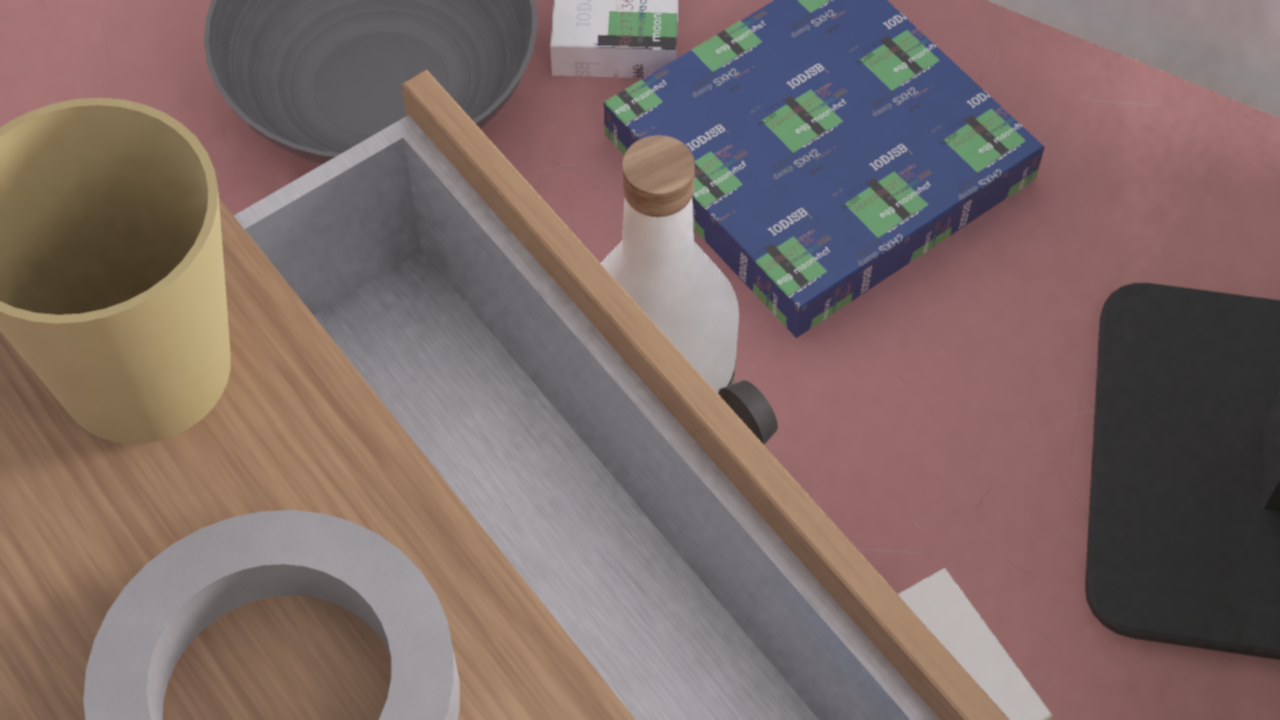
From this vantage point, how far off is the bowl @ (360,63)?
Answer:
~126.6 centimeters
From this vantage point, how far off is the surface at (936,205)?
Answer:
~117.4 centimeters
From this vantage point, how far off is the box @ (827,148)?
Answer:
~119.5 centimeters
